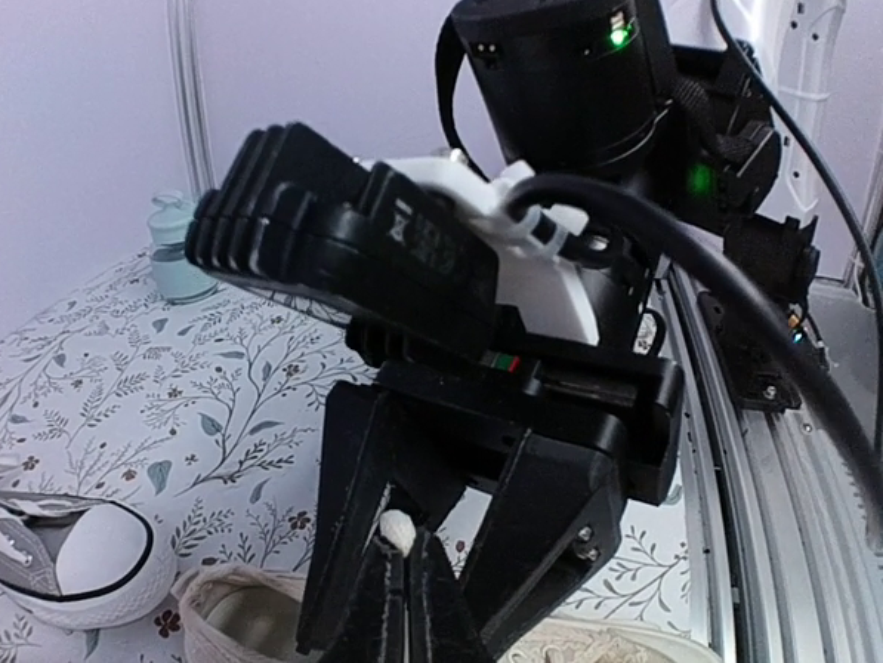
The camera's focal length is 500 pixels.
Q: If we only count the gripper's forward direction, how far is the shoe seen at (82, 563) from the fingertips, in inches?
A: about 2.4 in
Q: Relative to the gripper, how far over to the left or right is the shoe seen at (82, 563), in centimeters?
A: 17.0 cm left
